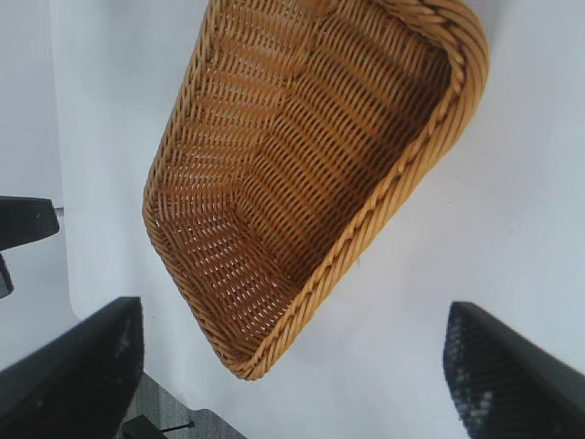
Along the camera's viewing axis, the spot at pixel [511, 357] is 9 cm out.
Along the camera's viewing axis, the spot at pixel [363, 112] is 33 cm out.
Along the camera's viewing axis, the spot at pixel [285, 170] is 38 cm out.
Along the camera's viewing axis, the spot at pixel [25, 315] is 77 cm out.
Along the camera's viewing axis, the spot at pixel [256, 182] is 40 cm out.
